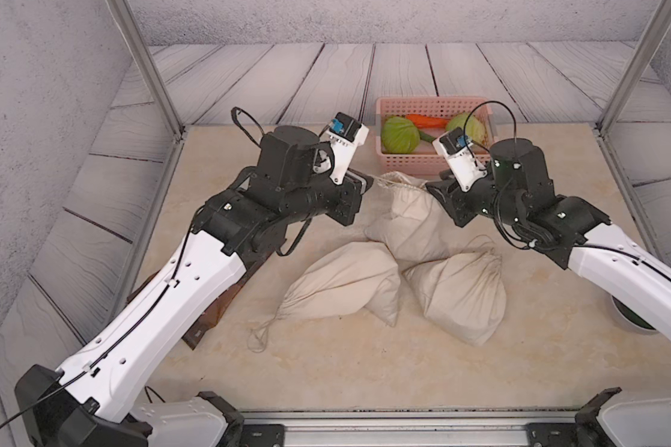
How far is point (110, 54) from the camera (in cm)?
98.5
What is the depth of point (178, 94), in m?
1.190
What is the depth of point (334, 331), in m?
0.878
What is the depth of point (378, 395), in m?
0.804
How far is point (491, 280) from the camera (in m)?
0.837
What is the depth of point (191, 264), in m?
0.462
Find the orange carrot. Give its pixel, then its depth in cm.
(419, 119), 123.1 cm
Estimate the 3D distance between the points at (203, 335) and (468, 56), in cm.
84.7
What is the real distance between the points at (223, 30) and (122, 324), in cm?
78.4
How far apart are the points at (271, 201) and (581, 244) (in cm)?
36.6
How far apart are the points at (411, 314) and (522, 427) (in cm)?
26.3
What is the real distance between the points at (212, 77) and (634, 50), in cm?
103.7
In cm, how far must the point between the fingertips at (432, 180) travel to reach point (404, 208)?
6.9
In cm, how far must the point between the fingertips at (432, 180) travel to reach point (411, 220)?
8.1
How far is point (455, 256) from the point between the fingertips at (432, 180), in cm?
17.7
